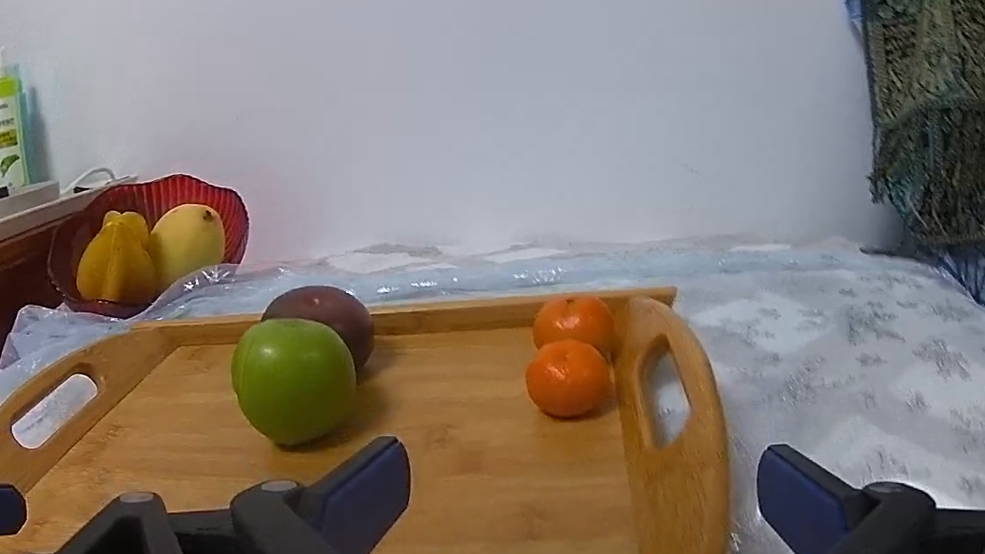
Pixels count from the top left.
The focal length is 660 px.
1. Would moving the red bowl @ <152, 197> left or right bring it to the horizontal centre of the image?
right
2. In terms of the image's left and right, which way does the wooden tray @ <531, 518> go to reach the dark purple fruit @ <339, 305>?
left
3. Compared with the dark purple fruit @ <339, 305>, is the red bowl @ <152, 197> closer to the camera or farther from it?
farther
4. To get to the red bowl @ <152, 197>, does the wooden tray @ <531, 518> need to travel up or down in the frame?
up
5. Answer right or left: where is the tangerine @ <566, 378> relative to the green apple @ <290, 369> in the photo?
right
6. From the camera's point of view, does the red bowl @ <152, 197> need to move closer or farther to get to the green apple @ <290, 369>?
closer
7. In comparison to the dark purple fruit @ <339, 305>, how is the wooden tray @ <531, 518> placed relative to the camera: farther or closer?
closer
